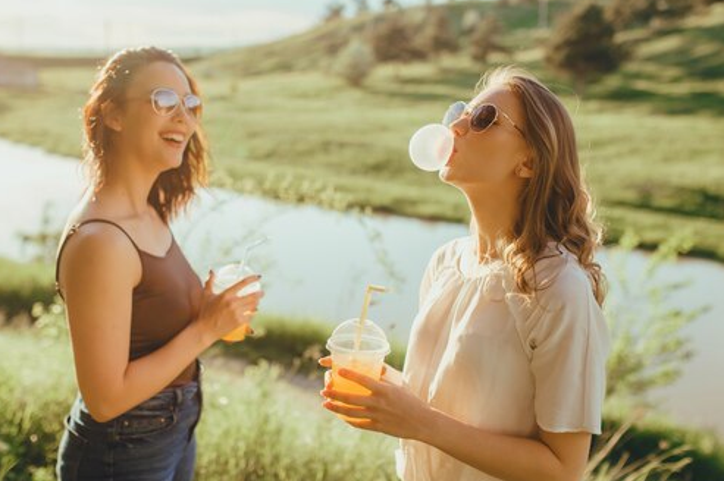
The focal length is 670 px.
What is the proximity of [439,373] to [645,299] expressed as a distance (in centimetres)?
775

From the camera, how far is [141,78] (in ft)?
6.73

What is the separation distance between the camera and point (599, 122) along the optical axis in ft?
105

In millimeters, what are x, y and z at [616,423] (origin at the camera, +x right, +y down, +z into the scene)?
(2698, 1942, 7201)

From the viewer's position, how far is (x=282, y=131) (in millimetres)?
33710

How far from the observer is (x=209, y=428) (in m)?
3.82

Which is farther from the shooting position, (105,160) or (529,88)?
(105,160)

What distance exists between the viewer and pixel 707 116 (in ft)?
102

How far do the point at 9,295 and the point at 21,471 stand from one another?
7.68 meters

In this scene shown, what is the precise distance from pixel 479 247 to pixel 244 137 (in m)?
32.8

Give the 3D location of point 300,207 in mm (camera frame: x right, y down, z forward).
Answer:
(-463, -248, 5034)

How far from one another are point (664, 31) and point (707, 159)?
16835 mm

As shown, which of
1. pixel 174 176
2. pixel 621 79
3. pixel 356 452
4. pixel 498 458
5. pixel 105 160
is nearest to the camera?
pixel 498 458

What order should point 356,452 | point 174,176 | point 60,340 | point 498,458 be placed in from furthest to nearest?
point 60,340 > point 356,452 > point 174,176 > point 498,458

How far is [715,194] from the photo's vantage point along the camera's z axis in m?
22.5

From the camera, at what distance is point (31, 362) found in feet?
15.6

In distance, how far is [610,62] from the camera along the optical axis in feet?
95.0

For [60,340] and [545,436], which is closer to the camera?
[545,436]

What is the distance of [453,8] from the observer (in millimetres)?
54298

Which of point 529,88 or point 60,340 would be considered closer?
point 529,88

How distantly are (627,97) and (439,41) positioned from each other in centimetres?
1169

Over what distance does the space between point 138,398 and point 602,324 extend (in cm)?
121

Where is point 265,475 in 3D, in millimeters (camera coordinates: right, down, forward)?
(-497, 1207, 3443)
